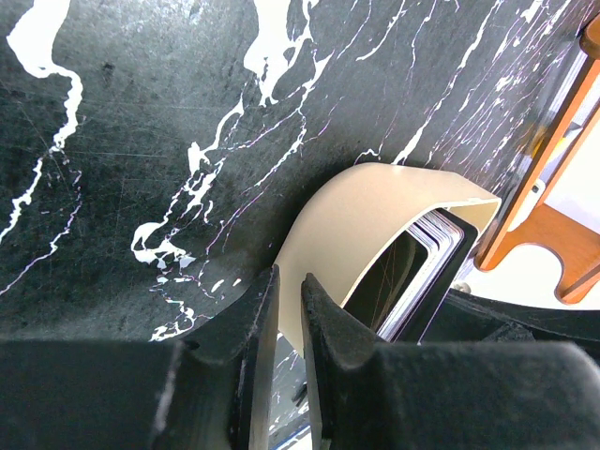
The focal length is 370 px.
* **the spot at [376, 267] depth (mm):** 154
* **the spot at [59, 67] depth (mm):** 72
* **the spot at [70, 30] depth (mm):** 70
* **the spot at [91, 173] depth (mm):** 90
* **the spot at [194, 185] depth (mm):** 115
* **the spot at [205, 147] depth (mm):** 109
